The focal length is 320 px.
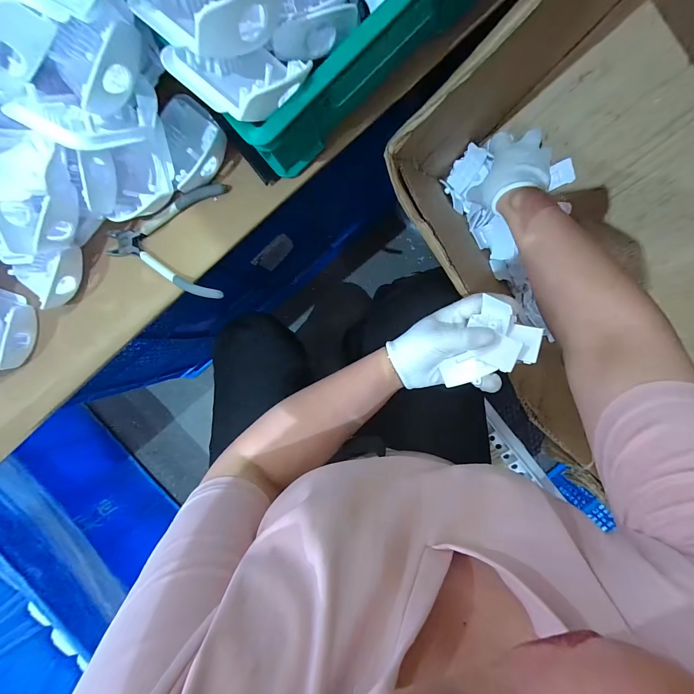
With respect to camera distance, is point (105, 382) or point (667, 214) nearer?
point (667, 214)

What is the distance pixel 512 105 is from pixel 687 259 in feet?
1.118

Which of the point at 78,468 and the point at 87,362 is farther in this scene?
the point at 78,468

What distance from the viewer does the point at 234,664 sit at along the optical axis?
14.9 cm

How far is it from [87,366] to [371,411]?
33.5cm

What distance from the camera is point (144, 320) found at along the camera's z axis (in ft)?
1.165

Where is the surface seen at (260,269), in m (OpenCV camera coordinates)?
(-0.163, -0.146, 0.596)

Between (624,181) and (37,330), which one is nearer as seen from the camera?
(37,330)

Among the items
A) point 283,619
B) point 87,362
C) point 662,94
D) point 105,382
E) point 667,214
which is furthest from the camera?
point 105,382

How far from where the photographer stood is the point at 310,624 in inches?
6.60

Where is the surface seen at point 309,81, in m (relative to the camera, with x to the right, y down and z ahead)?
(-0.030, -0.212, 0.252)

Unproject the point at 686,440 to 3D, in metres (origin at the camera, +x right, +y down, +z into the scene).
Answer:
(0.220, 0.061, 0.204)

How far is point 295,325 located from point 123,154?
0.566 m

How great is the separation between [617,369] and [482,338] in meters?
0.108

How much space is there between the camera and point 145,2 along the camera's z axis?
226 mm

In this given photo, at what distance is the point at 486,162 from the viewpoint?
18.60 inches

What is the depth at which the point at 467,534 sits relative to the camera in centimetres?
22.5

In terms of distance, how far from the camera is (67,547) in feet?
1.997

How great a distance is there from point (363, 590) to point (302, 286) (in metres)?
0.695

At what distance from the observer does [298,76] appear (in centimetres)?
24.4

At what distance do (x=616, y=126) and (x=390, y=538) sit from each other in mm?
598

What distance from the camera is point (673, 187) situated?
44.1 centimetres

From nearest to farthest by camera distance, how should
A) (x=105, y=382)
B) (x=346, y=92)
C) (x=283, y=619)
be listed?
(x=283, y=619) → (x=346, y=92) → (x=105, y=382)
